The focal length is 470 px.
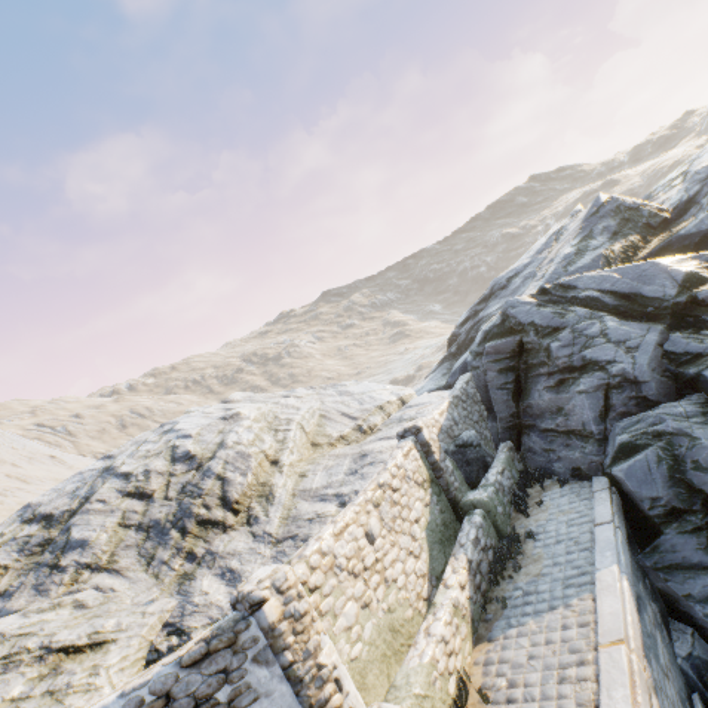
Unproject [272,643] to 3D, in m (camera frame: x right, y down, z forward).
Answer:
(-0.99, 3.59, 5.89)

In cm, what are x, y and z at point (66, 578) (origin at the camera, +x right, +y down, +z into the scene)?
(-710, 559, 1215)

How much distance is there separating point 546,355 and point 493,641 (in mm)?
7467

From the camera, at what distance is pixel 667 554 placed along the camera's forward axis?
9058 mm

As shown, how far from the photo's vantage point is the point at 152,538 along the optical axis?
1299cm

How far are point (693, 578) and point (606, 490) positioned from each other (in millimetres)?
2155

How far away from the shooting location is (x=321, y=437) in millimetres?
17962

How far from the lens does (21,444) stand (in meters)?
68.7

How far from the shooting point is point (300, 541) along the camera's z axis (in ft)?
35.9

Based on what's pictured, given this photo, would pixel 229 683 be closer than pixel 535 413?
Yes

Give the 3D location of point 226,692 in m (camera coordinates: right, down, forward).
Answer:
(-1.54, 4.15, 5.85)

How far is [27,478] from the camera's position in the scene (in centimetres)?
5774

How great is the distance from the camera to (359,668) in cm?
680

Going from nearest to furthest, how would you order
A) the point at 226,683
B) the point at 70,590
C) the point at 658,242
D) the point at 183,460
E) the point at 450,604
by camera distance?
the point at 226,683, the point at 450,604, the point at 70,590, the point at 183,460, the point at 658,242

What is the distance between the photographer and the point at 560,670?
254 inches

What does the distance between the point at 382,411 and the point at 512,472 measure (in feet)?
22.7

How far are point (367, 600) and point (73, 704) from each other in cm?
500

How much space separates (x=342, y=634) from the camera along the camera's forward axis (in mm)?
6817

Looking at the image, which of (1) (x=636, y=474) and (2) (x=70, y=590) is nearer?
(1) (x=636, y=474)

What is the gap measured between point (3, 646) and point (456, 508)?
9.55 m

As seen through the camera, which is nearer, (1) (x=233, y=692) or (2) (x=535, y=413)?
(1) (x=233, y=692)

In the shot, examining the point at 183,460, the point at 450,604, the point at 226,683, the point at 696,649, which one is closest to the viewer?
the point at 226,683

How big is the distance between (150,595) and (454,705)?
294 inches
